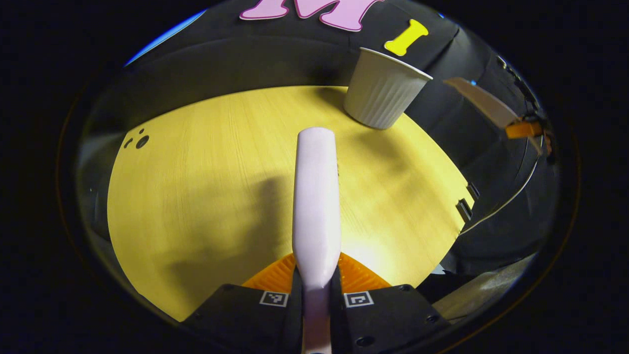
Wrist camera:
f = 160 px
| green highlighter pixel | not found |
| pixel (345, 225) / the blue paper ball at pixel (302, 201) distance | blue paper ball not found |
| yellow table position in the image | (194, 197) |
| ribbed white bin pixel | (382, 91) |
